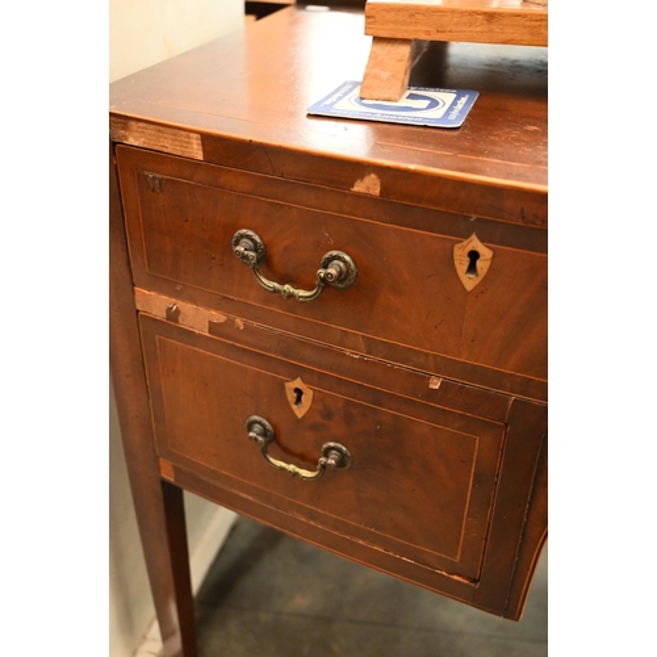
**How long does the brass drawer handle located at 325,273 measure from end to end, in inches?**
about 3.7 inches

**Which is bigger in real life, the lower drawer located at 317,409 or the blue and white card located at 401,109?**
the lower drawer

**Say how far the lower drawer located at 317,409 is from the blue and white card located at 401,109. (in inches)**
about 9.9 inches

